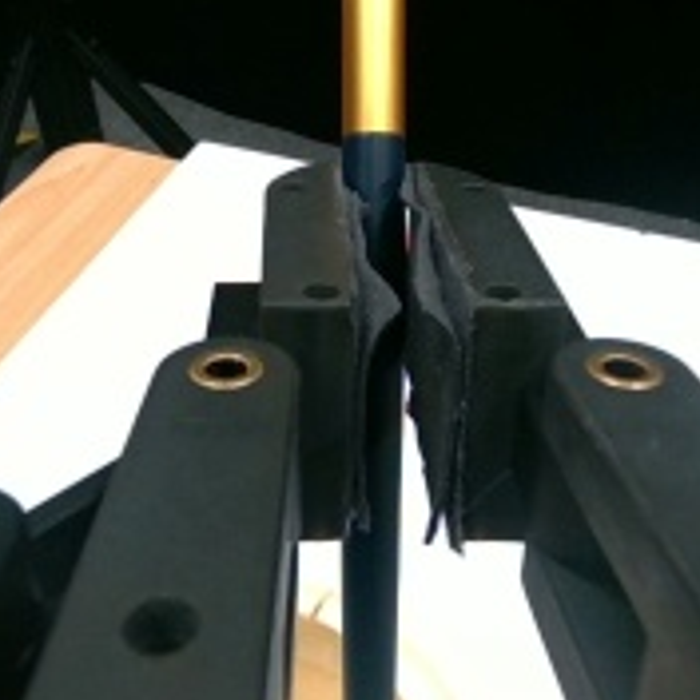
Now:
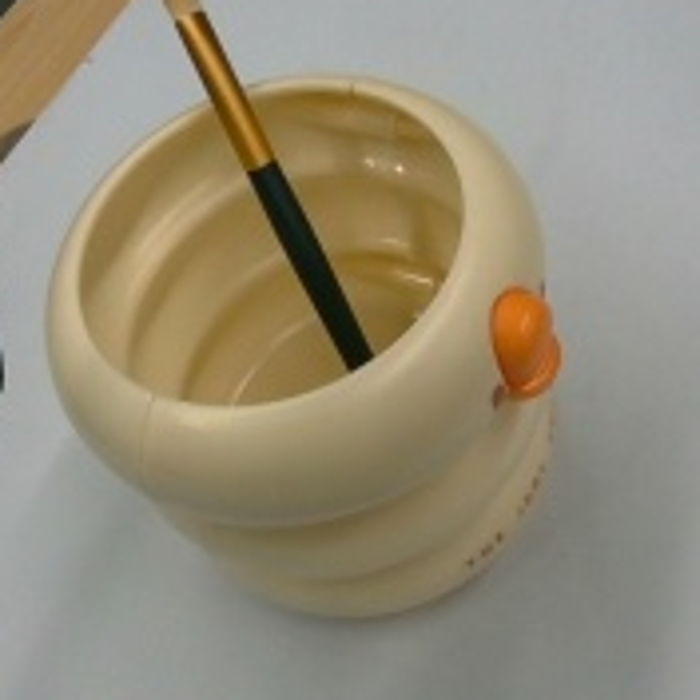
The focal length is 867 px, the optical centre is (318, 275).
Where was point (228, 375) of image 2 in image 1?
out of view
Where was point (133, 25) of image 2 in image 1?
[46, 350]
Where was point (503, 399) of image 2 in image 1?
out of view
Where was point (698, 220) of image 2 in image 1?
hidden
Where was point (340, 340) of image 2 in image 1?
out of view
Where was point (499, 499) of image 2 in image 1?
out of view
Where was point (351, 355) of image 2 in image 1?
out of view
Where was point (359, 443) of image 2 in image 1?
out of view
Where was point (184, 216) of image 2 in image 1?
hidden
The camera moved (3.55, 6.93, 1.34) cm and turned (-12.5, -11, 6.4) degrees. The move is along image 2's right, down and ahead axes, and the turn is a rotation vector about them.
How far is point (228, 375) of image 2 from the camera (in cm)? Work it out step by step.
Same point in image 1: out of view, so can't triangulate
Depth by eye ≈ 25.3 cm
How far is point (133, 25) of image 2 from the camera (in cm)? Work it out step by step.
Same point in image 1: (46, 350)
Lens distortion: small
With the camera's turn undone = (46, 350) rotated by (12.5, 11, -6.4) degrees = (220, 180)
Parallax in y = 180 − 25 = 155 px
Pixels from centre = 180 − 275 = -95 px
Depth = (focal length × move down − pixels from centre × move ahead) / parallax = (867 × 6.93 − (-95) × 1.34) / 155 = (6008.31 − (-127.3)) / 155 = 6135.61 / 155 = 39.6 cm
